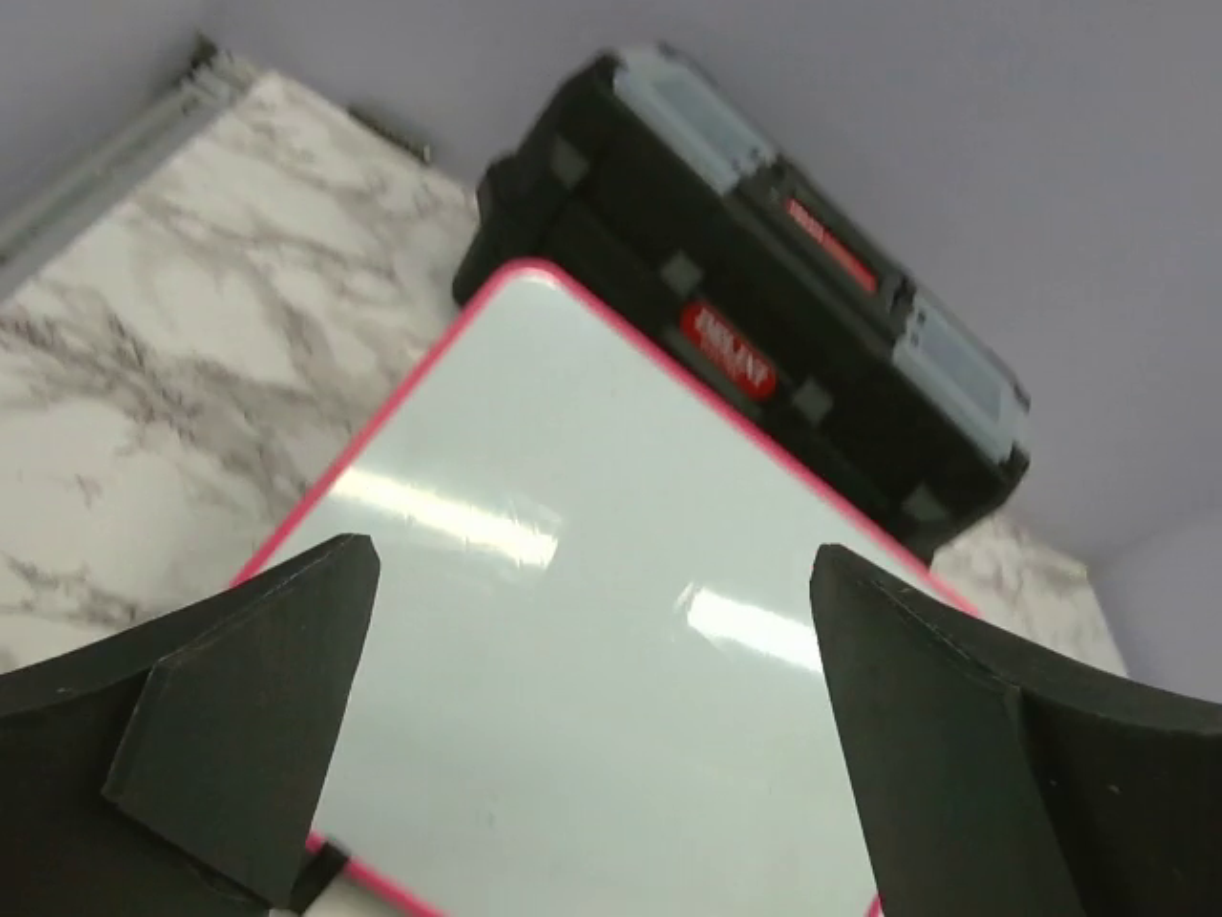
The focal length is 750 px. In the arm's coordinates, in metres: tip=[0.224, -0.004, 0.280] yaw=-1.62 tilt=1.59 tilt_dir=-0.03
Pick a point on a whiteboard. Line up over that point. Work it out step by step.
Whiteboard: at (592, 734)
Where the gripper would land: (271, 858)
Error right in the picture ~ 0.113 m
Error up in the picture ~ 0.054 m
Picture right, in the arm's axes = (cos(yaw), sin(yaw)) = (cos(-1.62), sin(-1.62)) = (-0.049, -0.999)
Picture up, in the arm's axes = (-sin(yaw), cos(yaw)) = (0.999, -0.049)
Move = error right * picture right + error up * picture up = 0.113 * (-0.049, -0.999) + 0.054 * (0.999, -0.049) = (0.048, -0.116) m
New position = tip + move = (0.224, -0.004) + (0.048, -0.116) = (0.272, -0.120) m
Distance to move = sqrt(0.048**2 + (-0.116)**2) = 0.126 m
Lined up before the move (within 0.02 m)? 0.126 >= 0.02, so no
